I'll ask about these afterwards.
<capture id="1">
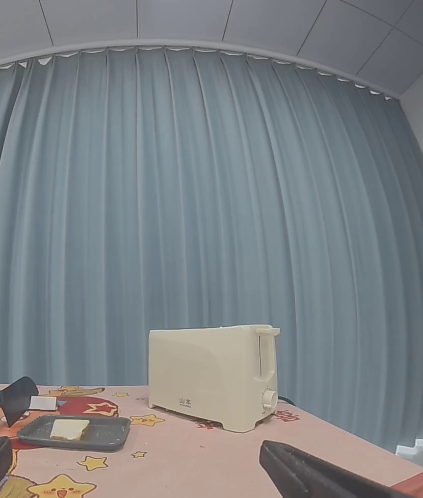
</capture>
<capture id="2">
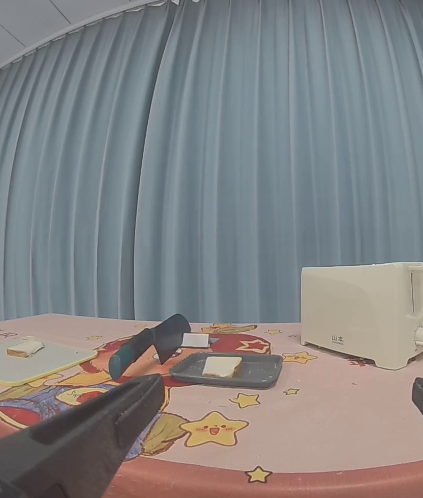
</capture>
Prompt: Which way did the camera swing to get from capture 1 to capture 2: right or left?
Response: left

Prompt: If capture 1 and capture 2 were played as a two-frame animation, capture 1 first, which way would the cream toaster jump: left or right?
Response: right

